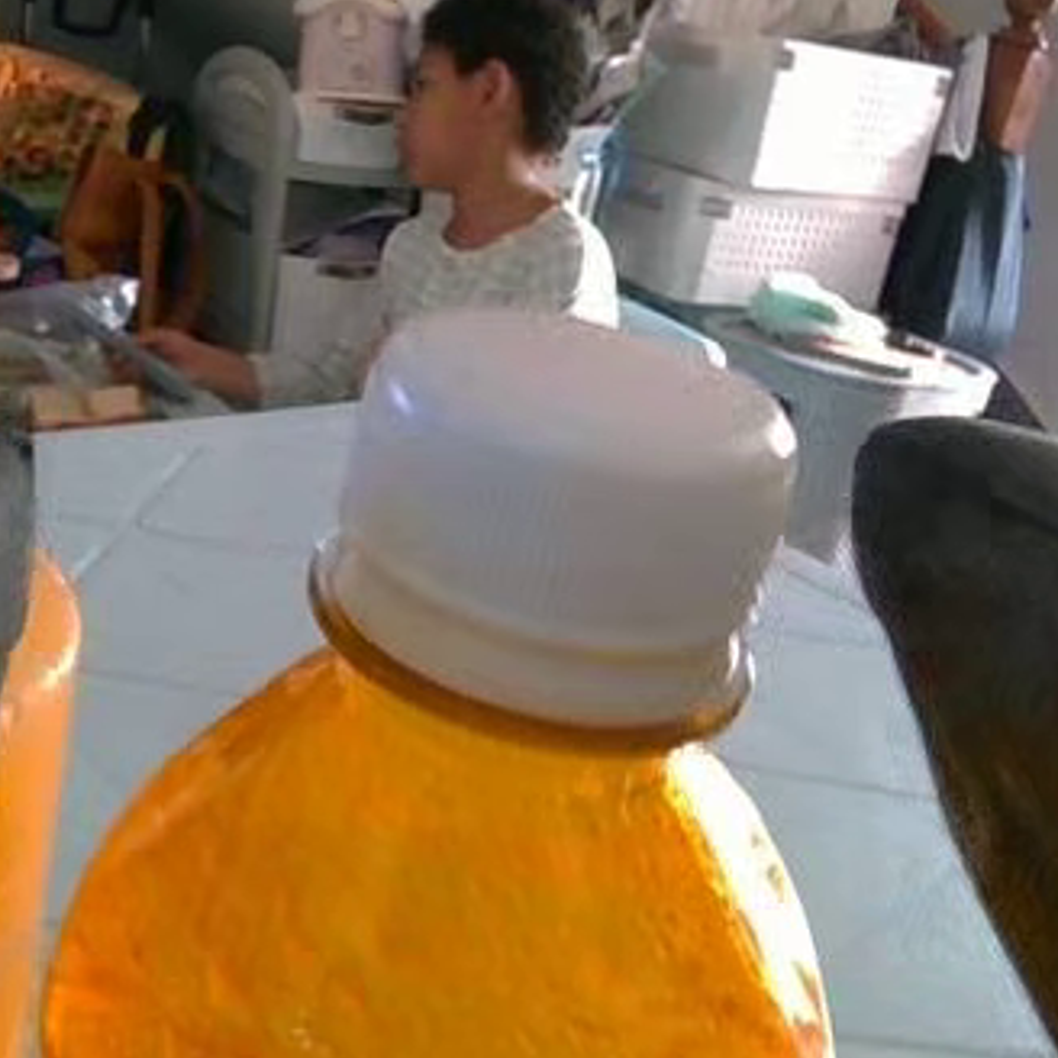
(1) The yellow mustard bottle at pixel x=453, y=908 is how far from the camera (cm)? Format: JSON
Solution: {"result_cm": 8.6}
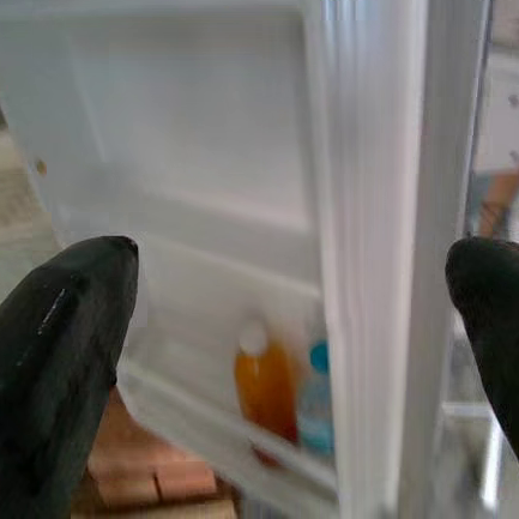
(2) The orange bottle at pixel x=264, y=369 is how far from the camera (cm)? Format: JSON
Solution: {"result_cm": 47.7}
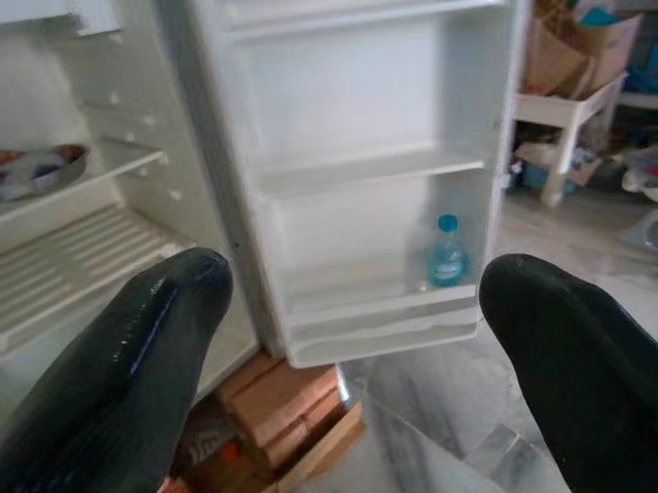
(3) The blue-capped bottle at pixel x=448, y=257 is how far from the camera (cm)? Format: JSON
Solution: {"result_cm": 68.4}
